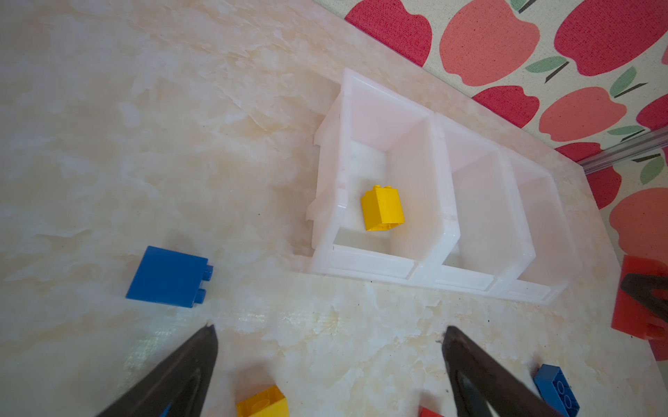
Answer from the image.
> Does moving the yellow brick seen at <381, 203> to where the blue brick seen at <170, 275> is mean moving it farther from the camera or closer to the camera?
Closer
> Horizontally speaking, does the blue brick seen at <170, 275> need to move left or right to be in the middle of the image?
Right
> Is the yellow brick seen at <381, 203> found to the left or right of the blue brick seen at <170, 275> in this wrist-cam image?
Right
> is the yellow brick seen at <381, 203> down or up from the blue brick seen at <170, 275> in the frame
Up
